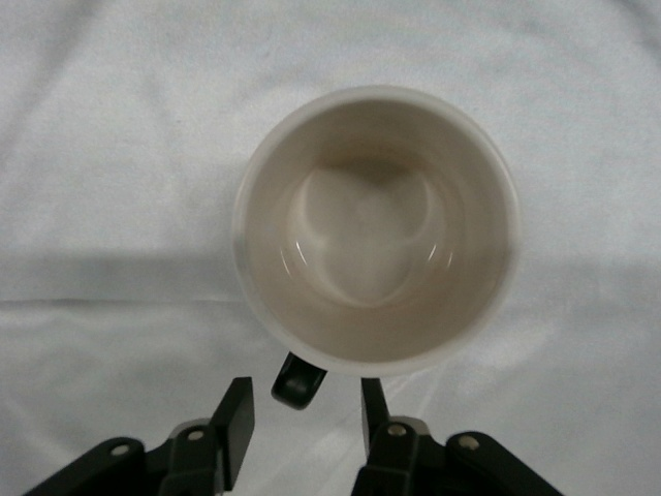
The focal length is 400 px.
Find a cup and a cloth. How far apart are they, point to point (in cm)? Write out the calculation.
Cup: pixel (375, 224), depth ~ 20.3 cm
Cloth: pixel (138, 105), depth ~ 22.2 cm
Offset across the image ~ 14.7 cm
Depth offset = 22.2 - 20.3 = 1.9 cm
Straight-line distance = sqrt(offset across the image**2 + depth offset**2) = sqrt(14.7**2 + 1.9**2) = 14.8 cm
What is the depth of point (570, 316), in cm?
21.7
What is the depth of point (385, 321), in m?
0.178
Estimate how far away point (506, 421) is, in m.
0.223
